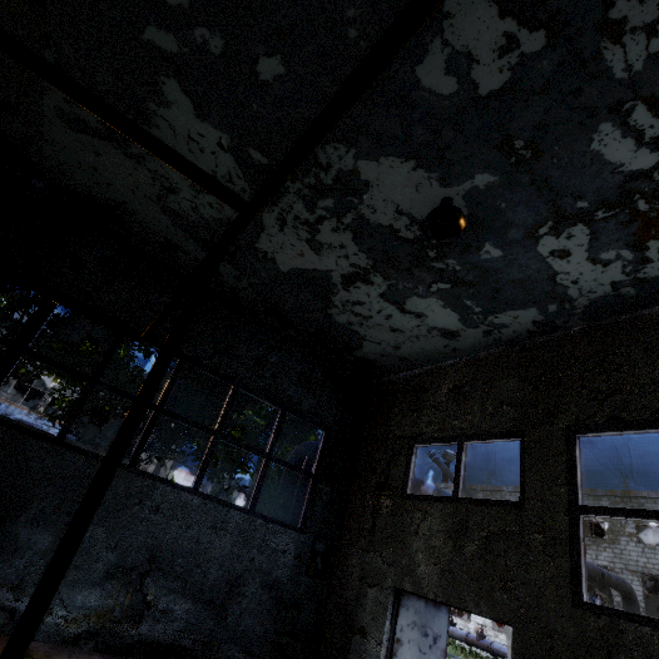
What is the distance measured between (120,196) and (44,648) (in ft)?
24.3

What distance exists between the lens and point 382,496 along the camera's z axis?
897 cm

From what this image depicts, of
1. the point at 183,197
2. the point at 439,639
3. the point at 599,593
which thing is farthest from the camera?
the point at 599,593

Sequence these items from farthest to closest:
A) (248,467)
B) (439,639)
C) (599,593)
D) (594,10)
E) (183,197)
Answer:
(599,593) > (248,467) > (439,639) > (183,197) > (594,10)

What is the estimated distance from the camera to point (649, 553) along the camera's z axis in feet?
78.6

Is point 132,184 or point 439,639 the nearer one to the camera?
point 132,184

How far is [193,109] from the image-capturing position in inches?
214

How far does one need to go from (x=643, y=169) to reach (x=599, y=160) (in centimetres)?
48

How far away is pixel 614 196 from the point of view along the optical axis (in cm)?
513

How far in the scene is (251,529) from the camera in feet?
26.8

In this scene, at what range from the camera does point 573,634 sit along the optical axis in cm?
528

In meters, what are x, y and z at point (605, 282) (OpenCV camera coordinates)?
(4.14, -0.71, 6.33)

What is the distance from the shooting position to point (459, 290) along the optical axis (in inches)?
287

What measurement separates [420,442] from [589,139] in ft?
20.9

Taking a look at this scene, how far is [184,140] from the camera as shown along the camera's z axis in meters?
5.91

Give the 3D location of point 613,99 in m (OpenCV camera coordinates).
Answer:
(2.85, -2.33, 4.25)

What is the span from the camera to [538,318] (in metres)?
7.43

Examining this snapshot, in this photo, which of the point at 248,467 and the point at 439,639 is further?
the point at 248,467

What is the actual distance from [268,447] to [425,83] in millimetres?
7379

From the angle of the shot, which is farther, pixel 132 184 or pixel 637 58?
pixel 132 184

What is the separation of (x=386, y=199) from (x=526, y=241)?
2119mm

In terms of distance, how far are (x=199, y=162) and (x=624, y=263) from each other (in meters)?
6.44

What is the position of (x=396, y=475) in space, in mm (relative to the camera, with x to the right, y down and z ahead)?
(1441, 3219, 8962)
